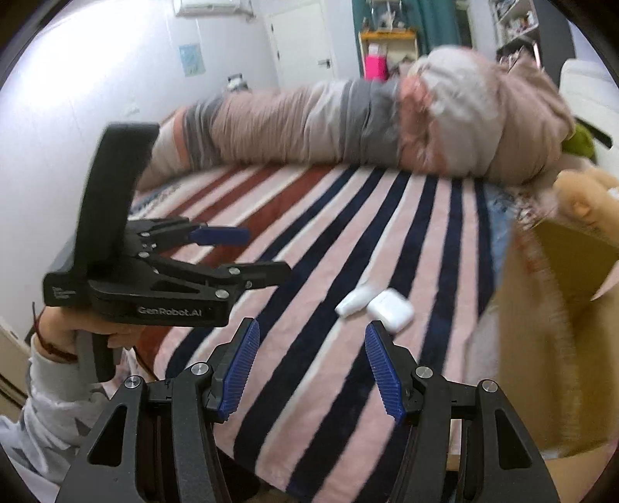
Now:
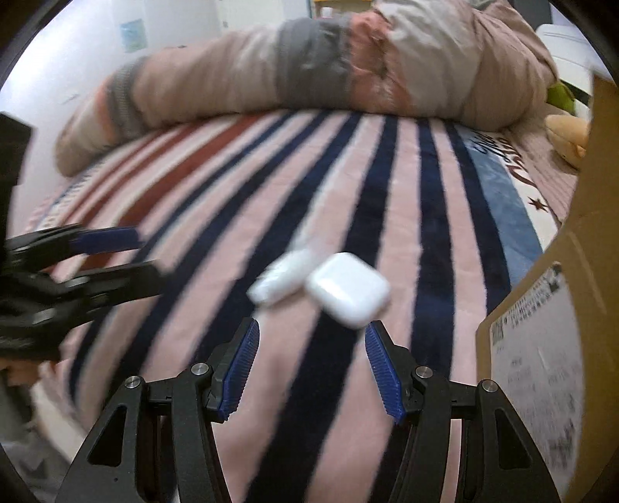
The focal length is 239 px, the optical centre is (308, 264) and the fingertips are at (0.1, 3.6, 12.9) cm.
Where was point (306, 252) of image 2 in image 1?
[368, 288]
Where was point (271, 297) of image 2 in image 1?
[346, 312]
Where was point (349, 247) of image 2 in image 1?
[394, 285]
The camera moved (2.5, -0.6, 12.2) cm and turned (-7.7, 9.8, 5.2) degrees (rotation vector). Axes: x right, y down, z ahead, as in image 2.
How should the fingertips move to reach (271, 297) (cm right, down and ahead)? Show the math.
Same point in image 1: (346, 312)
Lens distortion: small
Without the rotation = (346, 312) rotated by (7.7, -9.8, -5.2) degrees = (307, 277)
Disparity in x = 307 − 271 = 36 px
Pixels from centre = 307 − 308 = -1 px
Depth = (focal length × move right − pixels from centre × move ahead) / disparity = (239 × 2.5 − (-1) × 12.2) / 36 = (597.5 − (-12.2)) / 36 = 609.7 / 36 = 16.9 cm
Right of the camera = (x − centre x) × depth / focal length = (271 − 308) × 16.9 / 239 = -2.6 cm
Down from the camera = (y − centre y) × depth / focal length = (297 − 264) × 16.9 / 239 = 2.3 cm
Offset = (right, down, depth) − fingertips = (-2.6, 2.3, 16.9) − (0.1, 3.6, 12.9) = (-2.7, -1.3, 4.0) cm
Between the fingers? no
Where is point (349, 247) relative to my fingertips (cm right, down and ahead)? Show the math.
Same point in image 1: (394, 285)
Lens distortion: small
Without the rotation = (394, 285) rotated by (7.7, -9.8, -5.2) degrees = (350, 247)
Disparity in x = 350 − 349 = 1 px, too small to triangulate
Depth by eye ≈ 19.5 cm
Right of the camera = (x − centre x) × depth / focal length = (349 − 308) × 19.5 / 239 = 3.3 cm
Down from the camera = (y − centre y) × depth / focal length = (247 − 264) × 19.5 / 239 = -1.4 cm
Offset = (right, down, depth) − fingertips = (3.3, -1.4, 19.5) − (0.1, 3.6, 12.9) = (3.2, -5.0, 6.6) cm
Between the fingers? no
